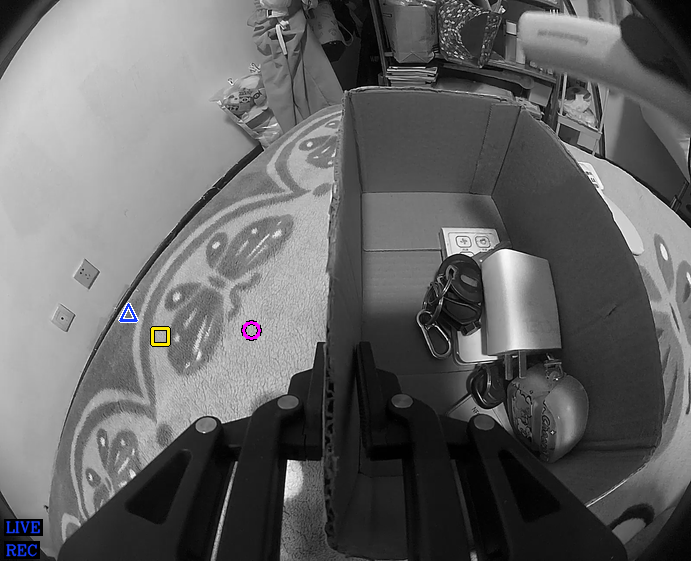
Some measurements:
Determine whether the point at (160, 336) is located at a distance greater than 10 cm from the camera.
Yes.
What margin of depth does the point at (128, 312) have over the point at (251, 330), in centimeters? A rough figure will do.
5
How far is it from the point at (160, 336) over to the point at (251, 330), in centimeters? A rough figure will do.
12
